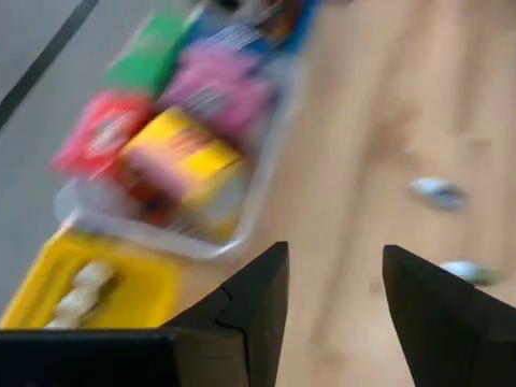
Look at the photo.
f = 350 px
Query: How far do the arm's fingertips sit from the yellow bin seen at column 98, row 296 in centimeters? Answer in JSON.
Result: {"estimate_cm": 28.5}
